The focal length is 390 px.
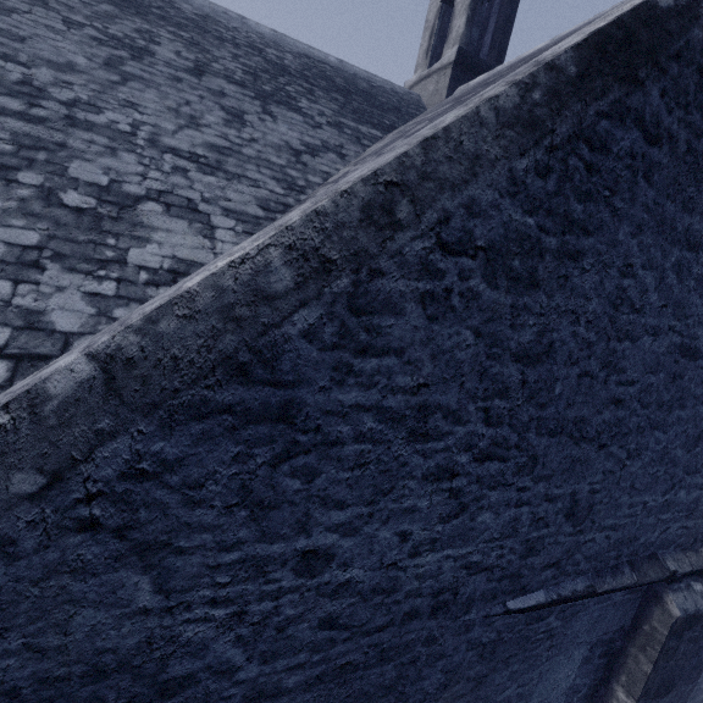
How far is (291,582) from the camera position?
208 cm

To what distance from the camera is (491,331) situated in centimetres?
224

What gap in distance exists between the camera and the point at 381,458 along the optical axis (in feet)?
6.98

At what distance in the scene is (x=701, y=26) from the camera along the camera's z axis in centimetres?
234

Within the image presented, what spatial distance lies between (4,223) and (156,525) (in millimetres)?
2899

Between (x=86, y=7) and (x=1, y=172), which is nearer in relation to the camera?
(x=1, y=172)

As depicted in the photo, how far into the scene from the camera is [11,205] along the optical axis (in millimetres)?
3068

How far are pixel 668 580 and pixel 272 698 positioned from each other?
14.1 ft

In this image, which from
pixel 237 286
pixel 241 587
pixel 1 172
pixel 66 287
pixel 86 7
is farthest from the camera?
pixel 86 7

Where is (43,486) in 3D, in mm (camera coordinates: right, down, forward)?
(-1146, 500, 1410)

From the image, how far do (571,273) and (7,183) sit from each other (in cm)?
438

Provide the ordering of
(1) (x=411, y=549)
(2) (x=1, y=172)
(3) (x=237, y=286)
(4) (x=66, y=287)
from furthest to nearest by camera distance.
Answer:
(2) (x=1, y=172), (4) (x=66, y=287), (1) (x=411, y=549), (3) (x=237, y=286)

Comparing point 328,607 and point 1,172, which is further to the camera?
point 1,172

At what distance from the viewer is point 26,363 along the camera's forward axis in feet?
8.34

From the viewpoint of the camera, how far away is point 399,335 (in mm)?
1961

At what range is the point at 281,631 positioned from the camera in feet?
7.06

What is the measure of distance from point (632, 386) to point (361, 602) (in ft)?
8.34

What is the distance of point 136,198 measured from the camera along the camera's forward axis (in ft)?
12.0

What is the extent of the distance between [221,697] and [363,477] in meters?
1.41

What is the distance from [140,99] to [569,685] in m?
7.99

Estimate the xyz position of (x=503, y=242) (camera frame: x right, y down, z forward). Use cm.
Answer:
(80, -58, 210)

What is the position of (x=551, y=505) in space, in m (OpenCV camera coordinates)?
(1.50, 1.17, 3.03)
